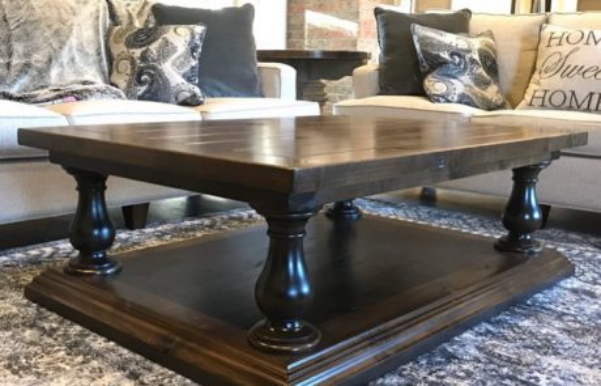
> Checking: how far is the sofa seat cushion at (122, 111) from my camera right now? Report lengths in m. Number only.
4.09
> How far is the sofa seat cushion at (122, 111) to the gray pillow at (157, 63)? Report lengths in m. Number only.
0.70
> Tell me the distance between the camera and the spot at pixel (76, 117). Report lengths in m. Number only.
3.96
